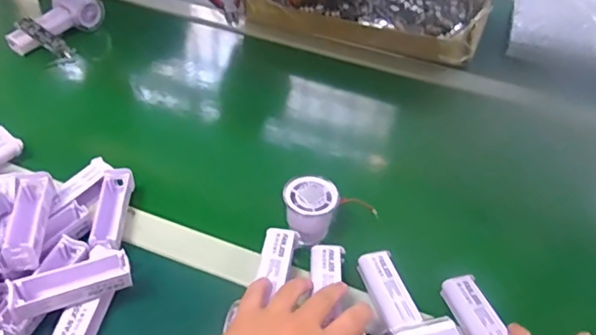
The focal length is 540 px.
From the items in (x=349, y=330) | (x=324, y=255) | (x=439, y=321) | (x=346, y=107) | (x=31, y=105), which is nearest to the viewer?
(x=349, y=330)

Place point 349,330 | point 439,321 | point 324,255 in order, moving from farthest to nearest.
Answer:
point 324,255 > point 439,321 > point 349,330

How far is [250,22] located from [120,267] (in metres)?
0.537

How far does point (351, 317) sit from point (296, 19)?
0.558 metres

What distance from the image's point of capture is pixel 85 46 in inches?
35.58

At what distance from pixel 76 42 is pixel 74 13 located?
6.7cm

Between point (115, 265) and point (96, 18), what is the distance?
52.1 centimetres

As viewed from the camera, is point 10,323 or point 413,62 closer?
point 10,323

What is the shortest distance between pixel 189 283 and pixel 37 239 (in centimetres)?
14.8

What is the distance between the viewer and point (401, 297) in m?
0.506

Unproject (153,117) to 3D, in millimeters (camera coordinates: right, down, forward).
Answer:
(-544, -189, 2045)

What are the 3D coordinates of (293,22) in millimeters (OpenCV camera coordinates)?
(-7, -231, 866)

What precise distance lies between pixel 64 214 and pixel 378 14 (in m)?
0.578

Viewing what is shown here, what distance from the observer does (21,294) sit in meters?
0.464

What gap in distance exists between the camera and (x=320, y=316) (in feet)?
1.399

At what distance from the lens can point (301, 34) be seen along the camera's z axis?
87.3 centimetres

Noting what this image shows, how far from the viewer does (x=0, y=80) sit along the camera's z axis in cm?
177.5

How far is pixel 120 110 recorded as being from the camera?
202.4cm

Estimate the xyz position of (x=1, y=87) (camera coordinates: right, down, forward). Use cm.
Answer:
(-98.3, -26.3, 180.2)

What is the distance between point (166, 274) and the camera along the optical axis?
544 mm

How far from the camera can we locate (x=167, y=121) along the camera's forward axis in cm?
204.4

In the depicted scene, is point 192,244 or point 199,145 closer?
point 192,244

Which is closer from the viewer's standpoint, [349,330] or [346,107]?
[349,330]
